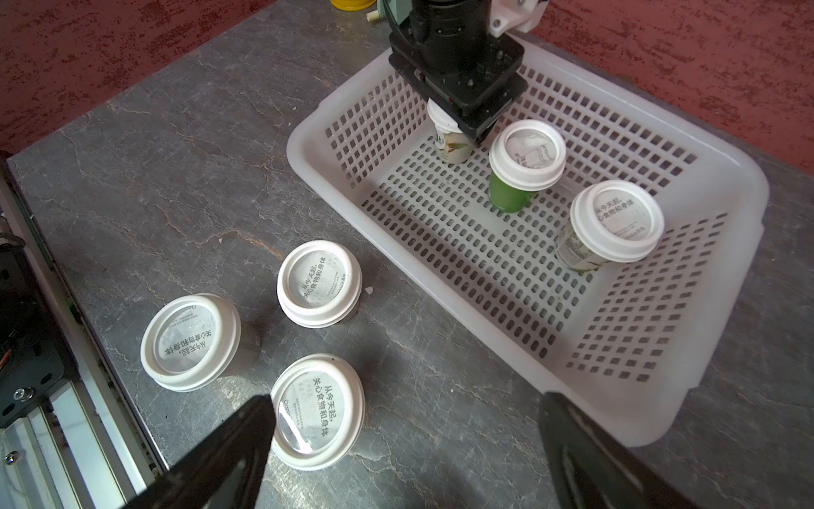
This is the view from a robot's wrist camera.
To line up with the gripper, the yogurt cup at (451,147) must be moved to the left in this image.
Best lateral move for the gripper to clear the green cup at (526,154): left.
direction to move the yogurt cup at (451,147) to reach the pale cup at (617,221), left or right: right
